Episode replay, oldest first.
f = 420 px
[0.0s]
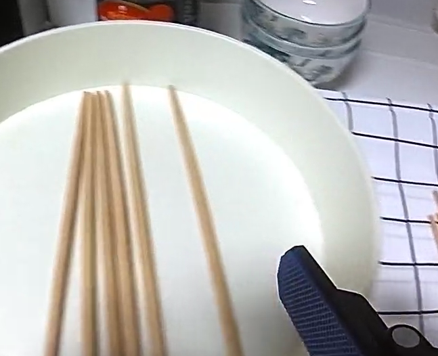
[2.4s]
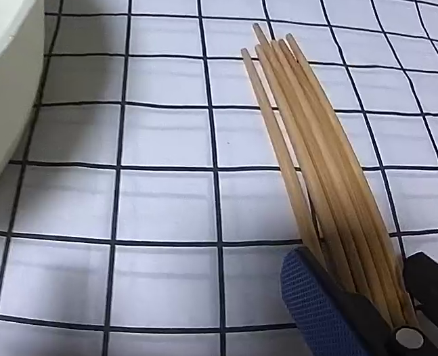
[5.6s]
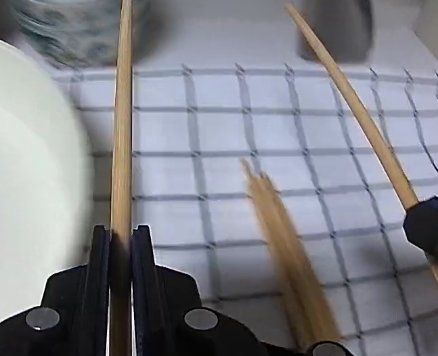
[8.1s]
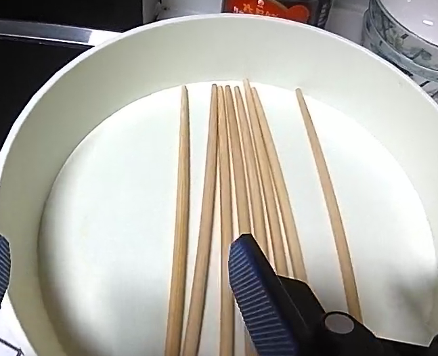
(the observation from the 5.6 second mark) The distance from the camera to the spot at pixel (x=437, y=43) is 0.497 meters.
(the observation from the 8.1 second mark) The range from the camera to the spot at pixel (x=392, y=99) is 0.288 meters.
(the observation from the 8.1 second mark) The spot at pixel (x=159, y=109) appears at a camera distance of 0.300 meters.
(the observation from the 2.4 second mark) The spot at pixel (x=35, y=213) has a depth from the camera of 0.176 meters.
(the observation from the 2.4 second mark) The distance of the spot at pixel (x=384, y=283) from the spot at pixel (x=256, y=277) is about 0.063 meters.
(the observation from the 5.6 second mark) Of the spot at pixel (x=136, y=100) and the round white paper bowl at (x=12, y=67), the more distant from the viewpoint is the spot at pixel (x=136, y=100).
